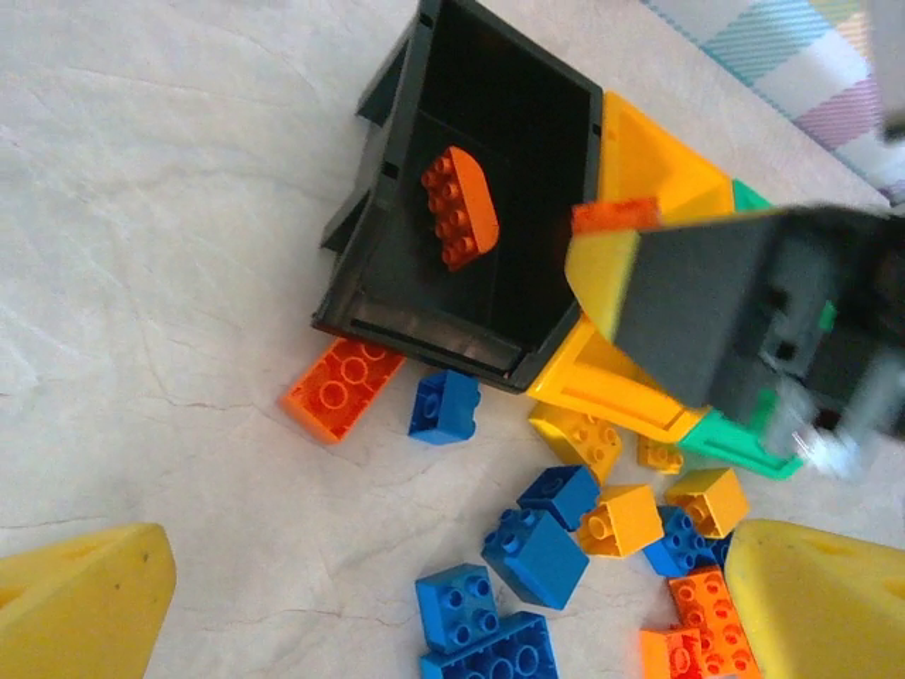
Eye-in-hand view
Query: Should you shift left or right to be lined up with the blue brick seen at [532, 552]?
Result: Pretty sure it's right.
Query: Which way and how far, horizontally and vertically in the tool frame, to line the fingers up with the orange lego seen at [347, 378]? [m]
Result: It's 0.046 m left and 0.056 m down in the gripper's frame.
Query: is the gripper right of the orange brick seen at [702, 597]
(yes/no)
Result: No.
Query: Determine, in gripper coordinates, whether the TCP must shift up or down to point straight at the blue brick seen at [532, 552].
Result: In the end effector's frame, pointing straight at the blue brick seen at [532, 552] requires the gripper to move down.
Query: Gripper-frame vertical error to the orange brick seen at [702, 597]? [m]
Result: The gripper should go 0.223 m down.
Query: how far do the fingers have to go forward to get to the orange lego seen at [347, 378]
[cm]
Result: 15.7 cm along the approach axis.
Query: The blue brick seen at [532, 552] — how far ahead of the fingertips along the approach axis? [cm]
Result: Close to 13.3 cm.
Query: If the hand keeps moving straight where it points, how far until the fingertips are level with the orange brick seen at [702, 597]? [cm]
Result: Still 17.1 cm.
